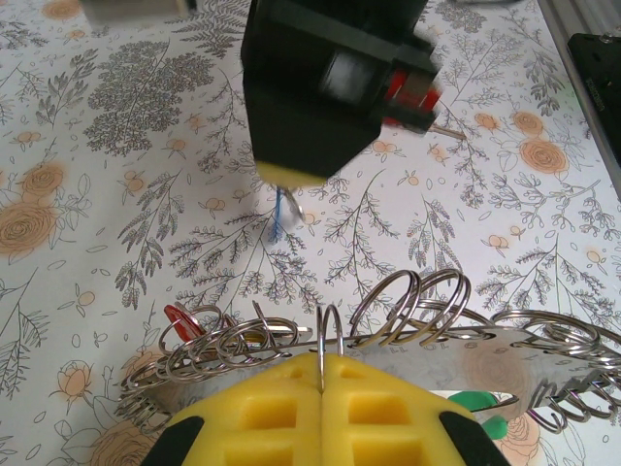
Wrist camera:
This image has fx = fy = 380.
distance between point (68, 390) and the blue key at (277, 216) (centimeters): 15.8
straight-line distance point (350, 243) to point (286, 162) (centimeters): 10.8
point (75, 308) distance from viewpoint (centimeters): 22.4
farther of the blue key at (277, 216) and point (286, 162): blue key at (277, 216)
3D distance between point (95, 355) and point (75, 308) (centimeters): 3.4
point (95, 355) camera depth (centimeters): 21.1
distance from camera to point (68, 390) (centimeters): 20.0
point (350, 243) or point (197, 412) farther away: point (350, 243)
